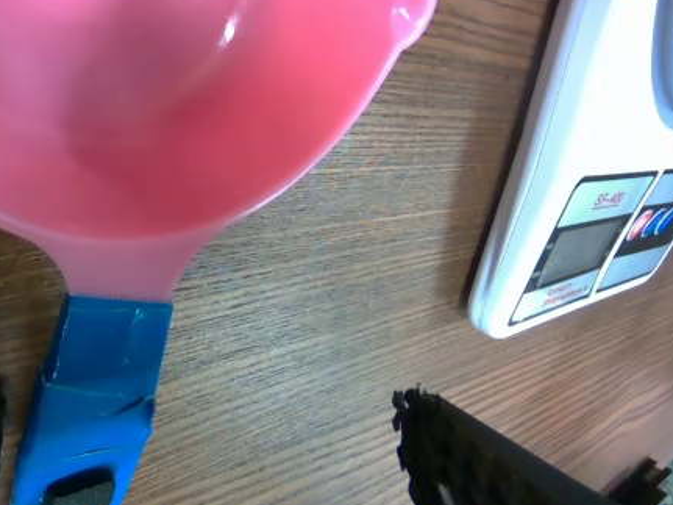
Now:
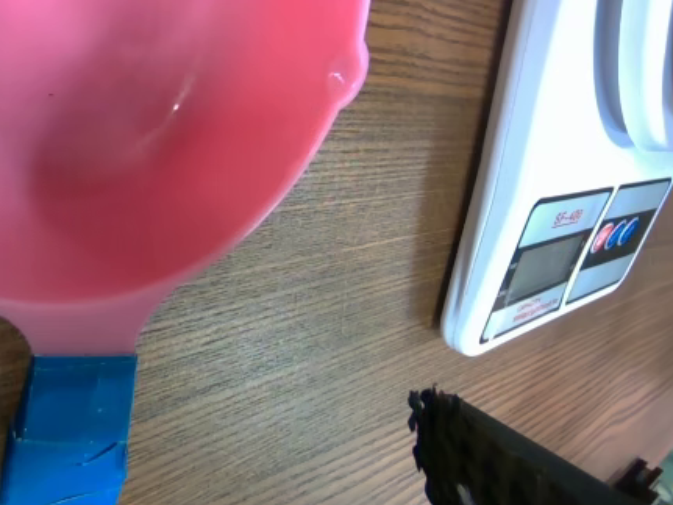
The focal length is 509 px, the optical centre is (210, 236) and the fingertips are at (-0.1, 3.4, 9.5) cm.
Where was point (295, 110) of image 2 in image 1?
[352, 50]
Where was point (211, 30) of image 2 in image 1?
out of view
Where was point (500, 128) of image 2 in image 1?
[547, 101]
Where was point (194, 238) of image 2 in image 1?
[239, 182]
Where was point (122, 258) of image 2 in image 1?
[162, 199]
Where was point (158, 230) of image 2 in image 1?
[200, 173]
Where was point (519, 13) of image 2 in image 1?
out of view
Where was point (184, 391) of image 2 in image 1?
[208, 355]
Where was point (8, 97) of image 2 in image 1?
[47, 24]
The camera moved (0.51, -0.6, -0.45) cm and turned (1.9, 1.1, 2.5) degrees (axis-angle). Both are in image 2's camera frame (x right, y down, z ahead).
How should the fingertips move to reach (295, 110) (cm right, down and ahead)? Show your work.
In image 1: (352, 50)
Lens distortion: small
Corrected for the turn = (352, 50) rotated by (-1.9, -1.1, -2.5) degrees = (332, 64)
Parallax in y = 64 - 110 = -46 px
Pixels from centre = 64 - 236 = -172 px
Depth = (focal length · move down - pixels from centre · move ahead) / parallax = (509 · (-0.6) - (-172) · (-0.45)) / (-46) = (-305.4 - 77.4) / (-46) = -382.8 / (-46) = 8.3 cm
Right of the camera = (x - centre x) · depth / focal length = (295 - 210) · 8.3 / 509 = 1.4 cm
Down from the camera = (y - centre y) · depth / focal length = (110 - 236) · 8.3 / 509 = -2.1 cm
Offset = (right, down, depth) - fingertips = (1.4, -2.1, 8.3) - (-0.1, 3.4, 9.5) = (1.5, -5.5, -1.2) cm
Is that point where the fingertips would close? no
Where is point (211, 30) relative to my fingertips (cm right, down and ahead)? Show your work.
In image 1: out of view, so can't triangulate
Depth ≈ 8.8 cm
Right of the camera = (x - centre x) · depth / focal length = (211 - 210) · 8.8 / 509 = 0.0 cm
Down from the camera = (y - centre y) · depth / focal length = (30 - 236) · 8.8 / 509 = -3.6 cm
Offset = (right, down, depth) - fingertips = (0.0, -3.6, 8.8) - (-0.1, 3.4, 9.5) = (0.1, -7.0, -0.7) cm
Is that point where the fingertips would close? no
